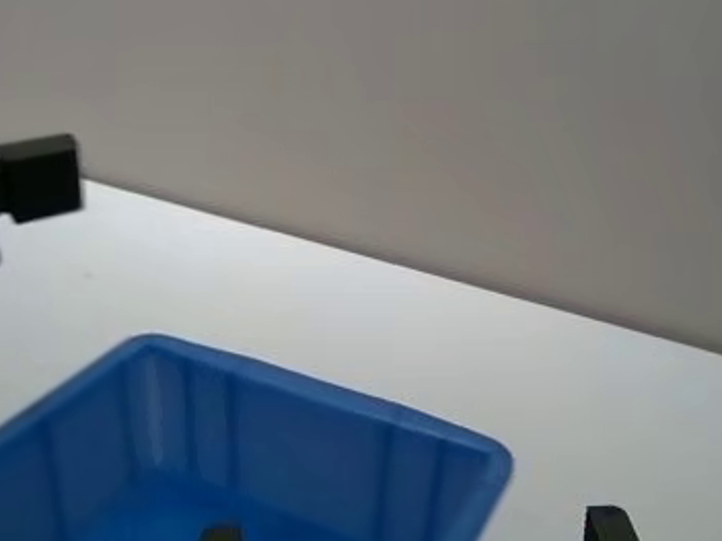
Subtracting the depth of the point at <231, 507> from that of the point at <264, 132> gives twenty-eight centimetres.
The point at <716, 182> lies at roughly fifty-one centimetres from the camera.
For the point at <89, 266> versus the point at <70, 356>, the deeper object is the point at <89, 266>.
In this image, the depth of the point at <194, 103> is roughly sixty-six centimetres.
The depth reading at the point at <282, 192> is sixty-six centimetres.
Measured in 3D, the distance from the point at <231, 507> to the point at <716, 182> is thirty-six centimetres.
